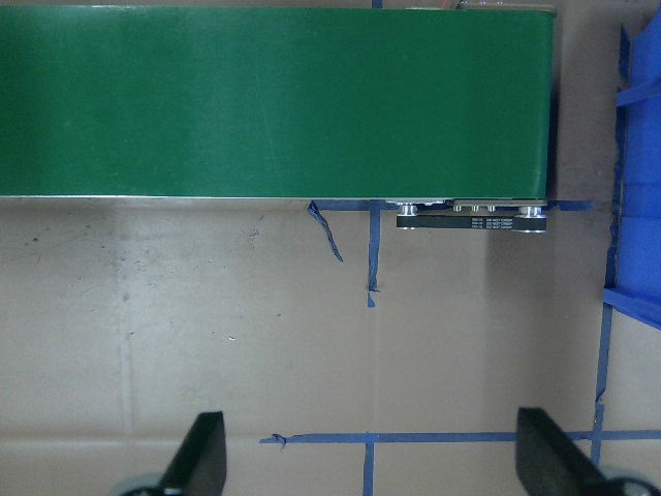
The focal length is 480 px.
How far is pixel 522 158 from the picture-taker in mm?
397

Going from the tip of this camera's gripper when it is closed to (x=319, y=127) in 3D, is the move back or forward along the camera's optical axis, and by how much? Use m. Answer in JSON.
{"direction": "forward", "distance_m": 0.230}

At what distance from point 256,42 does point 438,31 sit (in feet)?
0.477

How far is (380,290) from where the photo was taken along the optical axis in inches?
18.83

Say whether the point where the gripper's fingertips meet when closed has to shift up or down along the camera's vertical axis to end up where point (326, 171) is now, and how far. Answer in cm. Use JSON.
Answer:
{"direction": "up", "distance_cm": 12.1}

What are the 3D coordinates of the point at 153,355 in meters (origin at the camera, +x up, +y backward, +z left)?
(-0.108, -0.481, 0.180)

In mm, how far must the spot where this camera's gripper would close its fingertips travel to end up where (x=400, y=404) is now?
353

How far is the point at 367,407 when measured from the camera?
0.492 meters

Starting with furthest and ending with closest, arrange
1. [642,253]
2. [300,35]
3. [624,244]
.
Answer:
1. [624,244]
2. [642,253]
3. [300,35]

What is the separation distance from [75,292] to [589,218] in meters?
0.511

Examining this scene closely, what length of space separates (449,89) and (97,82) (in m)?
0.283

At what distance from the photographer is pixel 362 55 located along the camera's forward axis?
15.17 inches

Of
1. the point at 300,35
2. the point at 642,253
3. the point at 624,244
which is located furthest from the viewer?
the point at 624,244

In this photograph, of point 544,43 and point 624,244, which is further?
point 624,244

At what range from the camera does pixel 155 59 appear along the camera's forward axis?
0.382 m

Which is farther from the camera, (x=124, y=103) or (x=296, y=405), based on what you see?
(x=296, y=405)

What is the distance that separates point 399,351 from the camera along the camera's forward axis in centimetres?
48.6

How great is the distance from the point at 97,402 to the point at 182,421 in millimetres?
87

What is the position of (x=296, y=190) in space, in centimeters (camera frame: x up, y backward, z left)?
(4.7, -39.4, 2.9)

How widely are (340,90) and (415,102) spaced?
62 mm

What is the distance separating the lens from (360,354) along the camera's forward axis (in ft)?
1.593

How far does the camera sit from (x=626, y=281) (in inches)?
18.26

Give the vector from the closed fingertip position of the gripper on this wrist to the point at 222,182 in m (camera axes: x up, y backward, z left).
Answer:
(0.111, -0.232, 0.102)

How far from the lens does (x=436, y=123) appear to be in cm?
39.3

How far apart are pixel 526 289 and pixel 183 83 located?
0.371 metres

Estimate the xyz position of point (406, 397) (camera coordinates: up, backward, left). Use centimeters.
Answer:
(-15.3, -49.2, -7.5)

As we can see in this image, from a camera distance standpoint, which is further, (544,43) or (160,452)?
(160,452)
